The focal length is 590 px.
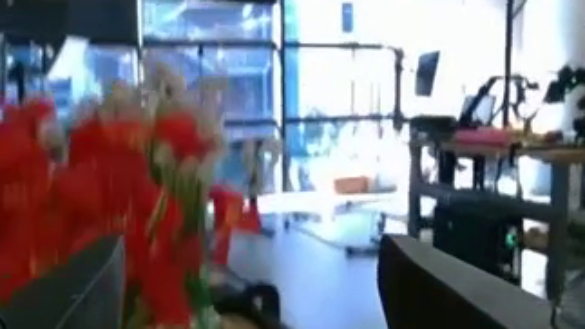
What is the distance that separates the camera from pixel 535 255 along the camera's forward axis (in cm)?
362.7

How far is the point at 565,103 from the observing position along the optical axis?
3.736 m

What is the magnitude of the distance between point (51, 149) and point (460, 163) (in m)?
3.993

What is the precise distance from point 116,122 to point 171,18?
475.5 cm

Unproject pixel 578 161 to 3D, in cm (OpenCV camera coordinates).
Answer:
(152.9, -1.5, 341.2)

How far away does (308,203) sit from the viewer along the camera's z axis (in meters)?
5.025

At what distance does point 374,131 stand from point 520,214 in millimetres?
1906

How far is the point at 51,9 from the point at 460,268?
4.816m

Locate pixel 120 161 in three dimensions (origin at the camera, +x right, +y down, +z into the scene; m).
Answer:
(-0.075, -0.001, 0.250)

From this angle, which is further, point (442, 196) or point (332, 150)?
point (332, 150)

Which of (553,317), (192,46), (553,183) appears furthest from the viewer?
(192,46)

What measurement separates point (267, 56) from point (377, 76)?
0.971 m

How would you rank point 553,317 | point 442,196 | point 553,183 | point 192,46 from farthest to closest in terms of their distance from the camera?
1. point 192,46
2. point 442,196
3. point 553,183
4. point 553,317

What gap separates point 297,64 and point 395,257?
16.690 ft

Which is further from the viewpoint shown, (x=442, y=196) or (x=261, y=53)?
(x=261, y=53)

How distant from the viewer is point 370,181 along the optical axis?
506.4 centimetres

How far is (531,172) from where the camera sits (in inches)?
141.48

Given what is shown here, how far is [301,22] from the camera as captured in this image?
5.106 meters

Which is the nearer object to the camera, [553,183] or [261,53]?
[553,183]

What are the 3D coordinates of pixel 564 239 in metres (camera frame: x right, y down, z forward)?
(1.440, 0.403, 3.375)

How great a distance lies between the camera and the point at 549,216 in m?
3.397

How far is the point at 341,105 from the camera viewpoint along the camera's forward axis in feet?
17.033

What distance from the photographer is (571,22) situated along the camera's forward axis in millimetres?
4099
